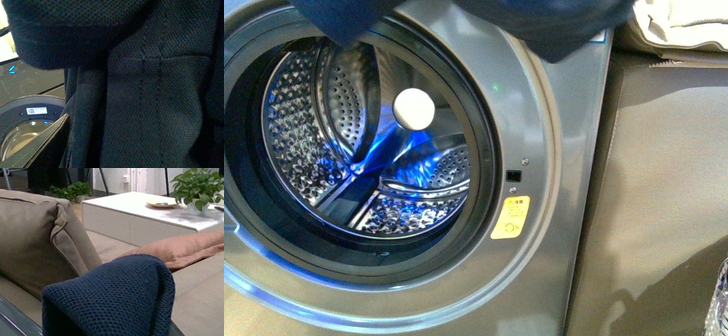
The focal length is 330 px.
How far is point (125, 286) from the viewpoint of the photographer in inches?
3.02

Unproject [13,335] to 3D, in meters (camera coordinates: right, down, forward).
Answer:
(-0.086, 0.073, 0.283)

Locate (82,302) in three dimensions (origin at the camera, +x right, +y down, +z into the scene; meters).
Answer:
(-0.007, 0.011, 0.072)

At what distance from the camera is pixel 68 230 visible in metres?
0.628

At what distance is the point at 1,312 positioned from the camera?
0.319m

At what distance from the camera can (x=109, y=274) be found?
80 mm

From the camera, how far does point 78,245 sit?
66.1 cm

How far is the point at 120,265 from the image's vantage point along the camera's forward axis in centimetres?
8.6

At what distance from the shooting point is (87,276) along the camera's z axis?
81 millimetres

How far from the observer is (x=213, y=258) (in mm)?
911

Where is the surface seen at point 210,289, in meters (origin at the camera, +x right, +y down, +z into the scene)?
(0.196, 0.073, 0.666)

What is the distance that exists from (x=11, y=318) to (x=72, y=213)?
35.4 centimetres

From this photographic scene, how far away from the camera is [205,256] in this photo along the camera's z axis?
998 millimetres
